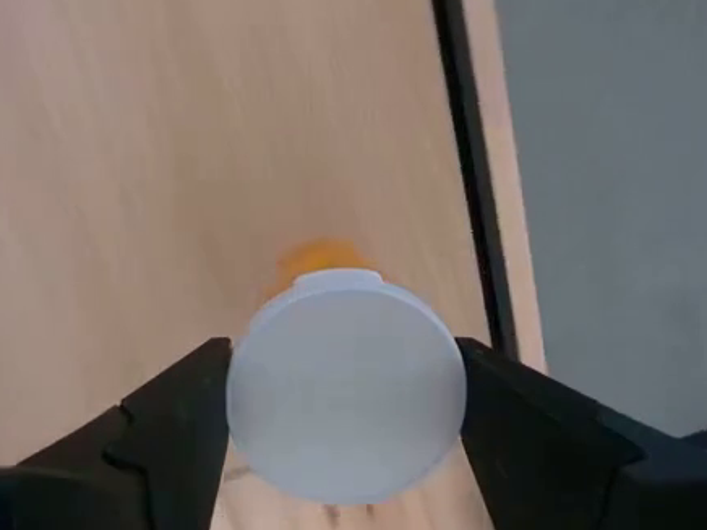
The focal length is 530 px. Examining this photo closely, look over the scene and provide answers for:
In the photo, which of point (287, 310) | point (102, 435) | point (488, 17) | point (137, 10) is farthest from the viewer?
point (488, 17)

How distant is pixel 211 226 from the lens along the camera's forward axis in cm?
18.0

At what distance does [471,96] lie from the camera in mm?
199

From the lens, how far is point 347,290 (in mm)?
90

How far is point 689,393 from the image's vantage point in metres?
1.392

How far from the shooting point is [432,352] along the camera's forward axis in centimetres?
9.4

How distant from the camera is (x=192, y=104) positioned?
0.168 m

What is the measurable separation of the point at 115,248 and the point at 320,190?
74 mm

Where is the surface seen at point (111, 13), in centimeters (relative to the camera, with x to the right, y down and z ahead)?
(-7.5, -7.8, 15.6)

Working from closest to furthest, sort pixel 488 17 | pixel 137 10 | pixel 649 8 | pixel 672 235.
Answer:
pixel 137 10, pixel 488 17, pixel 649 8, pixel 672 235

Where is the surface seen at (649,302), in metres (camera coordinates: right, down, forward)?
(0.681, 0.087, 1.288)

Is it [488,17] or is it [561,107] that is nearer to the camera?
[488,17]

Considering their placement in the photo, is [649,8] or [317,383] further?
[649,8]

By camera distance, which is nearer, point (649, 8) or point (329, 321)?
point (329, 321)

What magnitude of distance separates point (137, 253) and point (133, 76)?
58 millimetres

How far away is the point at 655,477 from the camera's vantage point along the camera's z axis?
5.9cm

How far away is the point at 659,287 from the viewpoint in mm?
1284

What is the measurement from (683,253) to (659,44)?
1.525ft

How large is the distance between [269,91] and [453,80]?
6.7 centimetres

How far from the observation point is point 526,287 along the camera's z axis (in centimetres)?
23.9

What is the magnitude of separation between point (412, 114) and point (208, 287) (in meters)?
0.094

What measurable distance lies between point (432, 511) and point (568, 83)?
1.018 meters

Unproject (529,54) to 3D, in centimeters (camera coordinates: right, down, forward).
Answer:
(33.6, -40.7, 105.4)
